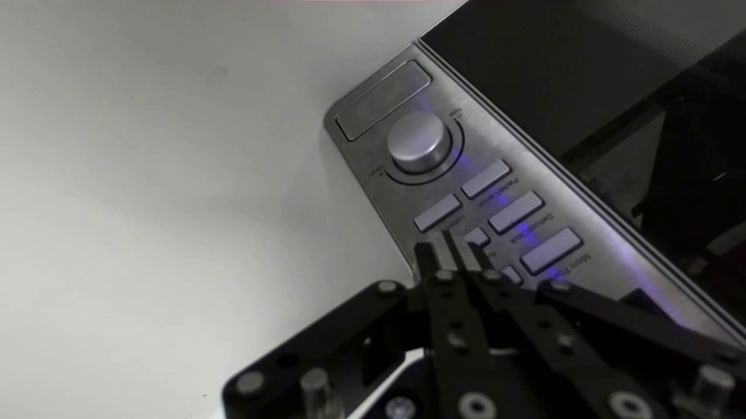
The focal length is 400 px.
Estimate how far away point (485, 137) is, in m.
0.20
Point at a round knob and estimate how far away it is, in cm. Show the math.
Position in the image: (416, 141)
Endpoints: (391, 156), (447, 128)
Apparent size = sqrt((447 - 391)^2 + (156 - 128)^2) = 63 px
True size ≈ 3.1 cm
Distance from the camera = focal length * true size / apparent size = 400 * 3.1 / 63 = 19.7 cm
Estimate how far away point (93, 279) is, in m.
0.29
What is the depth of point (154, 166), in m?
0.25
